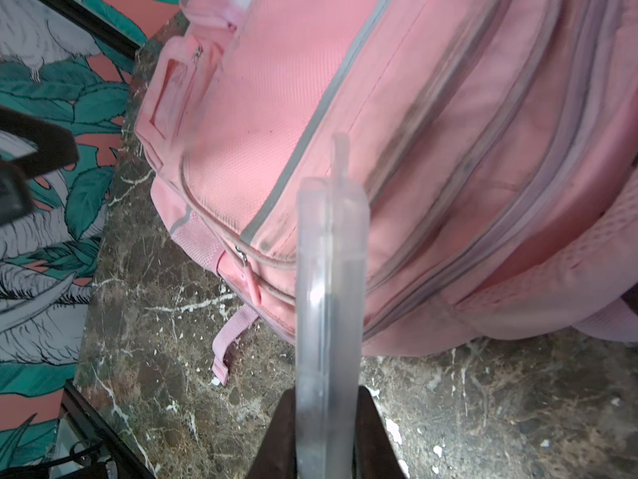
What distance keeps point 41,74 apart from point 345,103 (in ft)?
2.475

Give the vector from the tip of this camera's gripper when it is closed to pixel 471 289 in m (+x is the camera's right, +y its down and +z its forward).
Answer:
(0.070, -0.032, 0.030)

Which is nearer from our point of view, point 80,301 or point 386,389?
point 386,389

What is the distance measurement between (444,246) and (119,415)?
1.732ft

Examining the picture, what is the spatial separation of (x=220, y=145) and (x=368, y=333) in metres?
0.150

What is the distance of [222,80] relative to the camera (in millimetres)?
196

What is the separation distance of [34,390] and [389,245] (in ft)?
2.548

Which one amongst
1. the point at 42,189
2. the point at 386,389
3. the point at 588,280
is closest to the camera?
the point at 588,280

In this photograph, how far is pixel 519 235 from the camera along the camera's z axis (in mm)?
113

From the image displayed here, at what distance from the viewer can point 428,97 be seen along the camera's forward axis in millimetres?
125

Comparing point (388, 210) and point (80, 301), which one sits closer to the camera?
point (388, 210)

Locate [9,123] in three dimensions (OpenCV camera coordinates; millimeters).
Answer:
(-140, -49, 124)

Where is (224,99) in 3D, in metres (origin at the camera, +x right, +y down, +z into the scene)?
(-0.067, -0.092, 0.193)

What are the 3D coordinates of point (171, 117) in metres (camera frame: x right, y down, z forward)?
(-0.147, -0.112, 0.272)

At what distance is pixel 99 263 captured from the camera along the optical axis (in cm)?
57.4

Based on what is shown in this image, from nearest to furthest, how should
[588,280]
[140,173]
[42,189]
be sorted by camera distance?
[588,280] → [140,173] → [42,189]

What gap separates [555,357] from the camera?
13.9cm

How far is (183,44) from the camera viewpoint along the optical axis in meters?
0.270

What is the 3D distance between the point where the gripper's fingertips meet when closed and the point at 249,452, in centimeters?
21.7

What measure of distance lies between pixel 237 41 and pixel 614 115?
21.1cm

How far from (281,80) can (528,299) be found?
0.565 ft

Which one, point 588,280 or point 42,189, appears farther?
point 42,189

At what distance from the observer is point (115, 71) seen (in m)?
0.663

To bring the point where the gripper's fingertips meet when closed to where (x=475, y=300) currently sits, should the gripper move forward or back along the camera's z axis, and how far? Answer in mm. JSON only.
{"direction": "forward", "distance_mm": 27}

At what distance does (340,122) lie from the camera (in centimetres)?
14.7

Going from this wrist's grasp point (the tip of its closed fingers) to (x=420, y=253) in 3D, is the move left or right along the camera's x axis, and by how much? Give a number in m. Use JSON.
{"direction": "right", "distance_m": 0.054}

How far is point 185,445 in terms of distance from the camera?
12.05 inches
